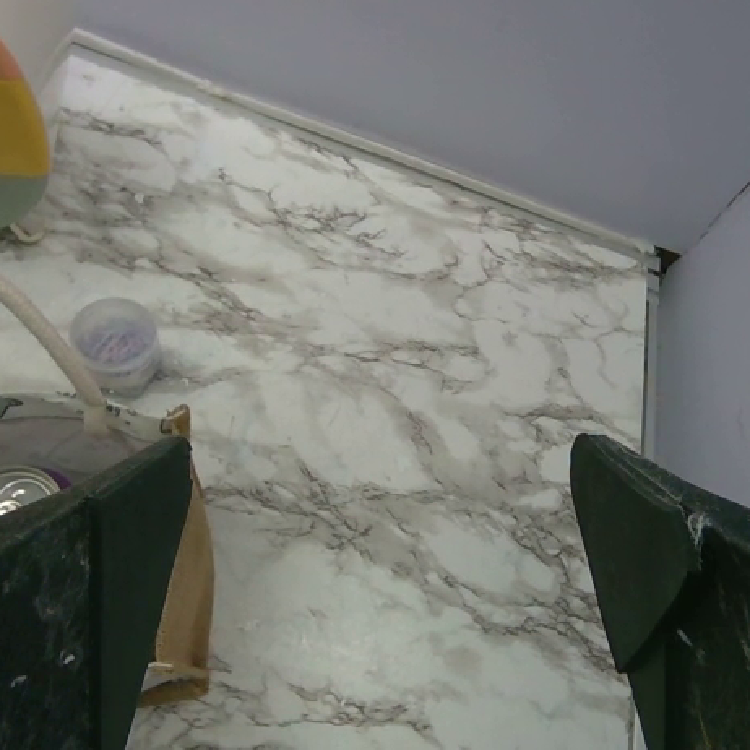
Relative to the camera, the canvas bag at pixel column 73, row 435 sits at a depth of 0.367 m.
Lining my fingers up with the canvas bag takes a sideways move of 0.186 m to the left.
